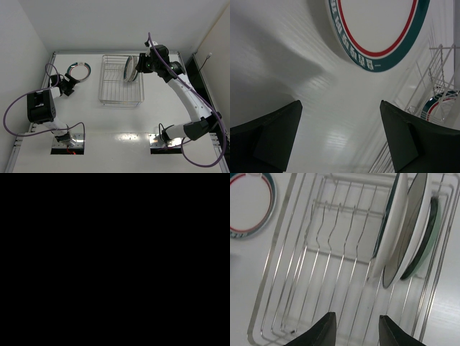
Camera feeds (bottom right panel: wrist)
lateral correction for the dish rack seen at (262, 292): Left.
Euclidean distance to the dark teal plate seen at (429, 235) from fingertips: 21.0 cm.
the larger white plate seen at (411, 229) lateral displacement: Right: 6.9 cm.
